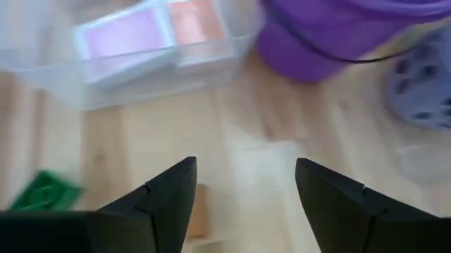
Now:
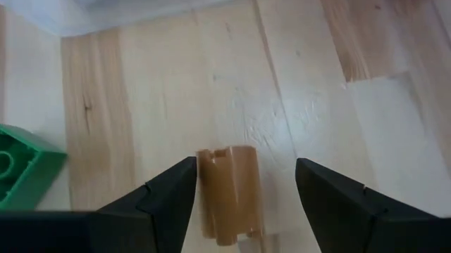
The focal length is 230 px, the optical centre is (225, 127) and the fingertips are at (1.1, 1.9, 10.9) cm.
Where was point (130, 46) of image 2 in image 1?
[129, 118]
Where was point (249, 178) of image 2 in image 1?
[202, 204]
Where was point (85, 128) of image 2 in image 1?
[95, 171]
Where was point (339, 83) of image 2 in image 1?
[263, 143]
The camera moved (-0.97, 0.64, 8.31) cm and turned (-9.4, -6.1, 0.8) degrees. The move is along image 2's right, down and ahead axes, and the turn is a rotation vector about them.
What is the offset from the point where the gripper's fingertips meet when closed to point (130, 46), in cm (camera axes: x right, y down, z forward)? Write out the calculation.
In image 1: (129, 118)
Lens distortion: small
Without the rotation = (129, 118) rotated by (9.4, 6.1, -0.8) degrees = (155, 82)
Shift in y = 82 - 46 = 36 px
Pixels from centre = 82 - 127 = -45 px
Depth = (focal length * move down - pixels from centre * move ahead) / shift = (230 * 0.64 - (-45) * 8.31) / 36 = (147.2 - (-373.95)) / 36 = 521.15 / 36 = 14.5 cm
Right of the camera = (x - centre x) * depth / focal length = (130 - 225) * 14.5 / 230 = -6.0 cm
Down from the camera = (y - centre y) * depth / focal length = (46 - 127) * 14.5 / 230 = -5.1 cm
From the fingertips = (right, down, depth) - fingertips = (-6.0, -5.1, 14.5) - (1.1, 1.9, 10.9) = (-7.1, -7.0, 3.6) cm
If I closed now, would that point be between the fingertips? no
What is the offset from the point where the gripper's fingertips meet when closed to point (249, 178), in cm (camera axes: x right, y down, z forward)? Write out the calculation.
In image 1: (202, 204)
Lens distortion: small
Without the rotation = (202, 204) rotated by (9.4, 6.1, -0.8) degrees = (228, 164)
Shift in x = 228 - 249 = -21 px
Pixels from centre = 228 - 225 = 3 px
Depth = (focal length * move right - pixels from centre * move ahead) / shift = (230 * (-0.97) - 3 * 8.31) / (-21) = (-223.1 - 24.93) / (-21) = -248.03 / (-21) = 11.8 cm
Right of the camera = (x - centre x) * depth / focal length = (249 - 225) * 11.8 / 230 = 1.2 cm
Down from the camera = (y - centre y) * depth / focal length = (178 - 127) * 11.8 / 230 = 2.6 cm
From the fingertips = (right, down, depth) - fingertips = (1.2, 2.6, 11.8) - (1.1, 1.9, 10.9) = (0.1, 0.7, 0.9) cm
If I closed now, would that point be between the fingertips? maybe
